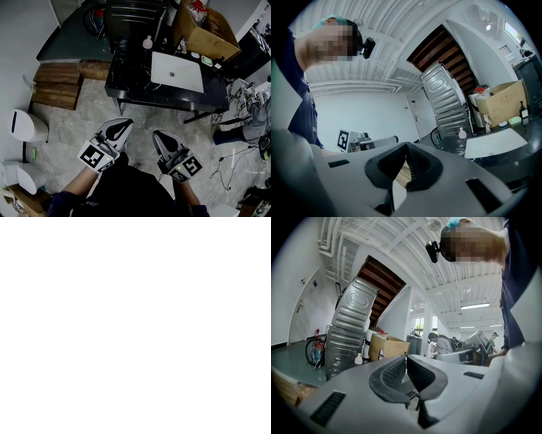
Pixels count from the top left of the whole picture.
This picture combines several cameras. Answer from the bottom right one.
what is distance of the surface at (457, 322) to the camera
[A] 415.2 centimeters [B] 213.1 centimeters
[A] 415.2 centimeters

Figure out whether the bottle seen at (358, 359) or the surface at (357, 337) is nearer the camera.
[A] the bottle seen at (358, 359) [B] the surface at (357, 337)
[A] the bottle seen at (358, 359)

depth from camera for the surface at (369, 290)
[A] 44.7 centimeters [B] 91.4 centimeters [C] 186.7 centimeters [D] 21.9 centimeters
[B] 91.4 centimeters

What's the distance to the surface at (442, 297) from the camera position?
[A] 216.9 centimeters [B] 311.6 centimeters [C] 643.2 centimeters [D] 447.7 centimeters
[A] 216.9 centimeters

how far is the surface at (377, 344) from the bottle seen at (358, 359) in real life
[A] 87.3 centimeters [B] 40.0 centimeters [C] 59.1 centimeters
[B] 40.0 centimeters

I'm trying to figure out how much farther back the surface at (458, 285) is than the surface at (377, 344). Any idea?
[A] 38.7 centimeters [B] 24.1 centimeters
[A] 38.7 centimeters

